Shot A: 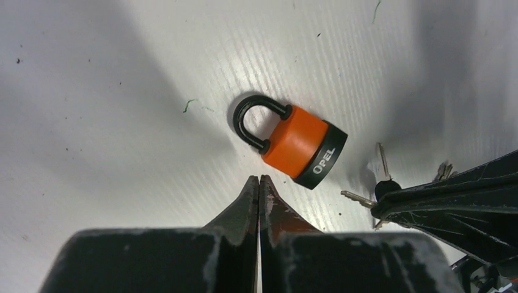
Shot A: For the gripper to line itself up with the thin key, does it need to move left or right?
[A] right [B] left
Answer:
[A]
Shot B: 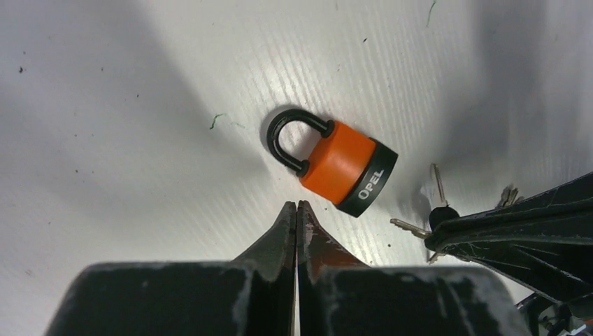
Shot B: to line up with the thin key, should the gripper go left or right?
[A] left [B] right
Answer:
[B]
